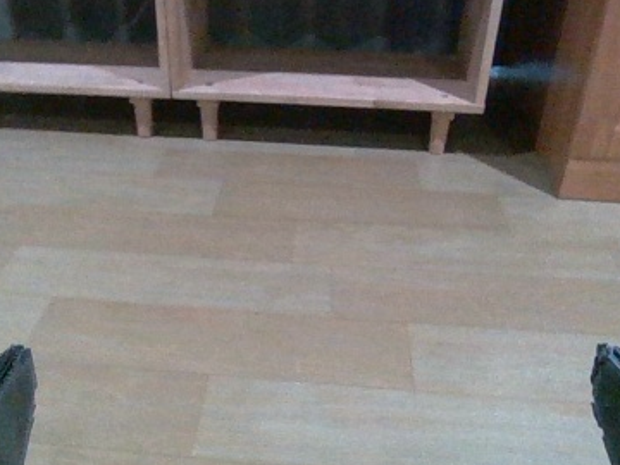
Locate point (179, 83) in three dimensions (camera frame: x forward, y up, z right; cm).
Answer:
(132.9, 29.3, -25.7)

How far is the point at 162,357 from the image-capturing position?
33.07 inches

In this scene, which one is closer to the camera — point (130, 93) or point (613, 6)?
point (613, 6)

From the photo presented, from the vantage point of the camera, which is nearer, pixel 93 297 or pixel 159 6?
pixel 93 297

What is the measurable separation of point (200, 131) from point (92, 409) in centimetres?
71.3

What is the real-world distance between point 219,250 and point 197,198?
15.1 centimetres

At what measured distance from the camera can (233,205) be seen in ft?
3.702

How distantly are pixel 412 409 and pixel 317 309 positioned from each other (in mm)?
198

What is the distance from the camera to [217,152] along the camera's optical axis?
1279mm

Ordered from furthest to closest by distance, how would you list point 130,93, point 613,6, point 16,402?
point 130,93
point 613,6
point 16,402

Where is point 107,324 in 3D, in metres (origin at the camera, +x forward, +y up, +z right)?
(0.881, -0.120, -0.265)

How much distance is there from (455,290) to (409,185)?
283 mm

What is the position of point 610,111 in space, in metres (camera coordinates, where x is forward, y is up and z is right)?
(1.141, 0.197, 0.483)

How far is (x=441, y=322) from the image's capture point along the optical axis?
0.922 meters

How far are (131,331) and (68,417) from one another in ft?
0.507

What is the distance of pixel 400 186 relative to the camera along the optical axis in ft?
3.938

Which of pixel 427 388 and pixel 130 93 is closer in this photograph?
pixel 427 388

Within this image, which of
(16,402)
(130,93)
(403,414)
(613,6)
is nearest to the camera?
(16,402)

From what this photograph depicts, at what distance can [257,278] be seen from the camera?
3.211 feet

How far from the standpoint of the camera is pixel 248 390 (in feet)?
2.635

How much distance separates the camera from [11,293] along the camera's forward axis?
0.918 meters

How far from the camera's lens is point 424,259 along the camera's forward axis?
103.4 cm
